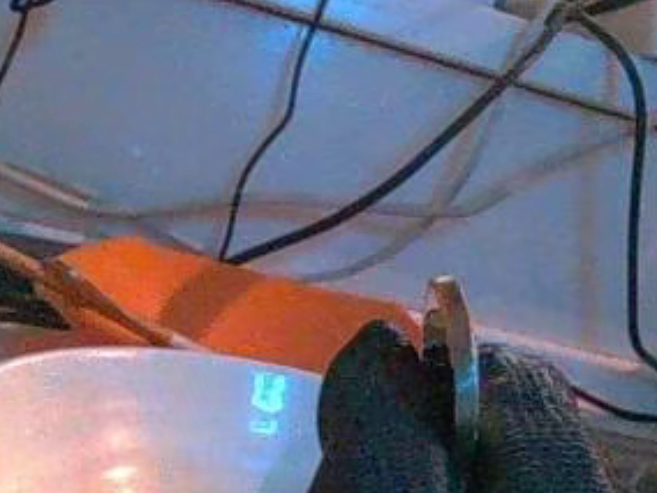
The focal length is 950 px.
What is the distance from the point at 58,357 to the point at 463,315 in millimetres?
185

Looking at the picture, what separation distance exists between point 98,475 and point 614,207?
429mm

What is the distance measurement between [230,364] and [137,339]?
7.8 cm

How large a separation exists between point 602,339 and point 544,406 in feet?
1.822

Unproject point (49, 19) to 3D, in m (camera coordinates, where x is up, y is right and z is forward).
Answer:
(0.123, -0.152, 0.530)

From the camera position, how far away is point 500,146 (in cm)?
57.1

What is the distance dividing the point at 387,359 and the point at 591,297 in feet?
1.770

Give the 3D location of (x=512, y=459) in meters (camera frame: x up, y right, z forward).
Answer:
(-0.017, 0.015, 0.074)

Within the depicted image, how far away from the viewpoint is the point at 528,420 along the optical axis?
79 millimetres

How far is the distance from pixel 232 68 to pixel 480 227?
178 mm

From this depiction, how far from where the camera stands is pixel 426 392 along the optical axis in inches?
3.29

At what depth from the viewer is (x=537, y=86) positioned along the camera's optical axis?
1.845 ft

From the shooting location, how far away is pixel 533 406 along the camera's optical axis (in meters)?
0.081

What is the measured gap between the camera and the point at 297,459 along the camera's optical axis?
0.865 feet

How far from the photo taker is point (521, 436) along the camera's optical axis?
0.076 meters

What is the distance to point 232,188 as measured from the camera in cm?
55.5

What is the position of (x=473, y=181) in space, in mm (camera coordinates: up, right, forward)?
(39, 89, 575)

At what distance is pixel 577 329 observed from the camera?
610 millimetres
